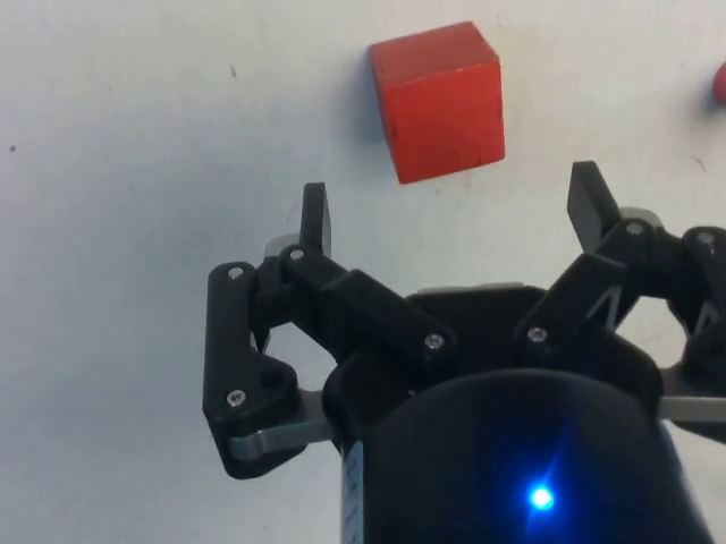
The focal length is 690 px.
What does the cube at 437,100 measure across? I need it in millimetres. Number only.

51

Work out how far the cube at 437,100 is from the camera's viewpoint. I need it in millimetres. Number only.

287

